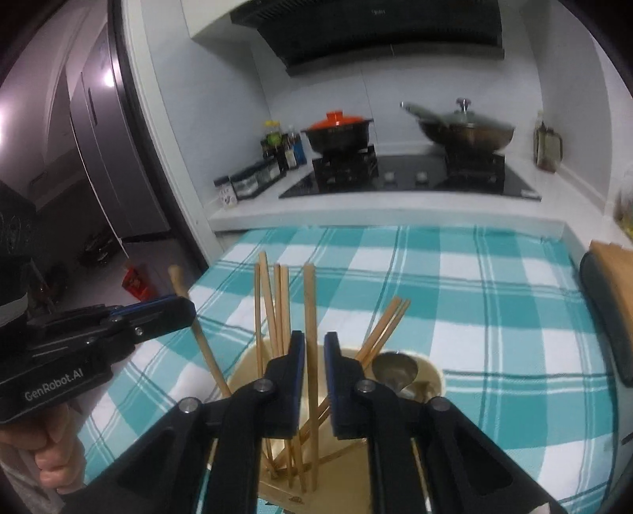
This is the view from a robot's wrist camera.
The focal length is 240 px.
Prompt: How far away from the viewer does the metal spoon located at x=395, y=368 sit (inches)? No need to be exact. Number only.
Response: 6

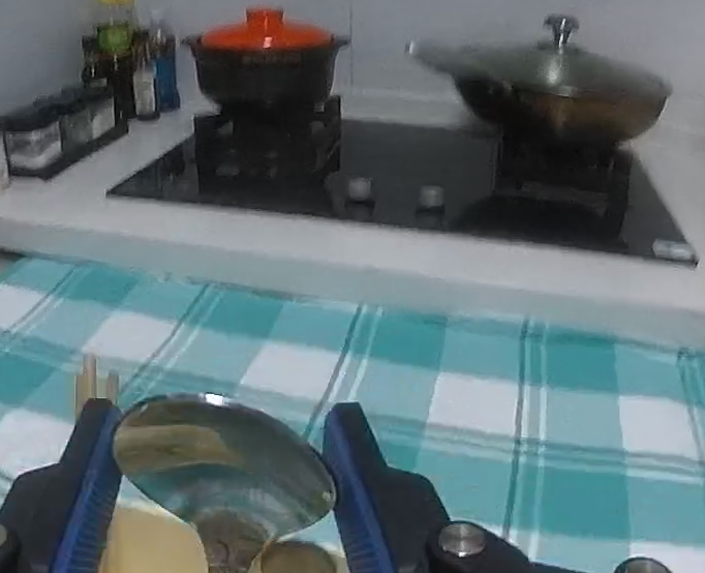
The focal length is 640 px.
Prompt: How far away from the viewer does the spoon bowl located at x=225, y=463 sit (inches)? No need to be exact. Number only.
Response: 4

